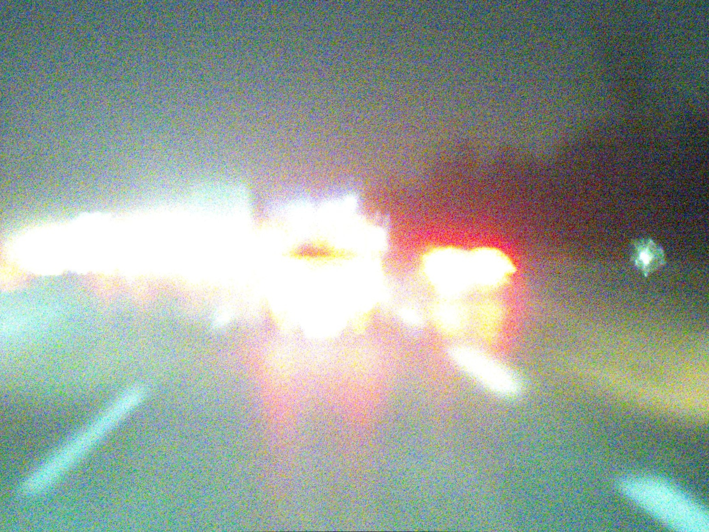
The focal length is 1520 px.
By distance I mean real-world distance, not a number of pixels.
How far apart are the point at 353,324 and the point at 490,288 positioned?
661 inches

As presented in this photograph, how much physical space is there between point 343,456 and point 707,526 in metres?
3.41

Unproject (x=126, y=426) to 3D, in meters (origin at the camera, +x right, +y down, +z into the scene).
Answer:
(-1.93, 1.35, 12.82)

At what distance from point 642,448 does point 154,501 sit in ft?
13.8

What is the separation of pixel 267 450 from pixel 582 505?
3.06m

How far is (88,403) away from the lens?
47.0ft

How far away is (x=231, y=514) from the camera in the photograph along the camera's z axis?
8.64 m

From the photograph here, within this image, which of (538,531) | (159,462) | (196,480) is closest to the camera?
(538,531)

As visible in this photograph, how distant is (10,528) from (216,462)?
8.78ft

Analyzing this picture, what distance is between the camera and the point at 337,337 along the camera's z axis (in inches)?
848

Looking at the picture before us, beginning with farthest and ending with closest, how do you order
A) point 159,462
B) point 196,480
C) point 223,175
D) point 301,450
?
point 223,175
point 301,450
point 159,462
point 196,480

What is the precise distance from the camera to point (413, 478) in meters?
10.0

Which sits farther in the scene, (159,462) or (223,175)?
(223,175)

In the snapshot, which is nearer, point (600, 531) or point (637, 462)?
point (600, 531)

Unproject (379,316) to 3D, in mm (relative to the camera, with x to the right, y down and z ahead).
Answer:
(353, 711, 21660)

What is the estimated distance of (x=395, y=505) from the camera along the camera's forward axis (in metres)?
8.89

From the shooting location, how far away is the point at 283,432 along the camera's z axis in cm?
1236

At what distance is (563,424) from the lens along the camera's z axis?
13160 millimetres

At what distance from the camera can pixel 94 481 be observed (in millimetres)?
9994

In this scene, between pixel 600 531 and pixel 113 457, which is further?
pixel 113 457

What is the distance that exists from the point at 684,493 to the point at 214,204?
172 feet

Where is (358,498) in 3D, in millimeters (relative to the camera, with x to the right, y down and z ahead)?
(22, 1397, 9210)

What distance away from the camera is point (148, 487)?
956 cm
